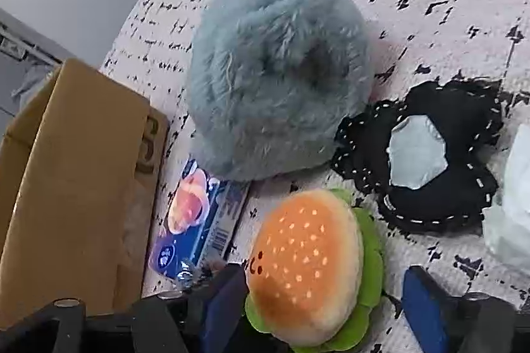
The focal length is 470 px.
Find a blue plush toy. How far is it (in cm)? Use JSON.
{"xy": [279, 57], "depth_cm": 17.7}
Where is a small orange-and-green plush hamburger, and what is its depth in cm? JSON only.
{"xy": [315, 270], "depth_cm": 14.0}
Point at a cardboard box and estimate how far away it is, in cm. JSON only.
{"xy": [65, 211], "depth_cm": 25.4}
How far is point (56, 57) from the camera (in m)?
1.41
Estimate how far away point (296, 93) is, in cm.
18.3
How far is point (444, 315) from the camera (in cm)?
9.3
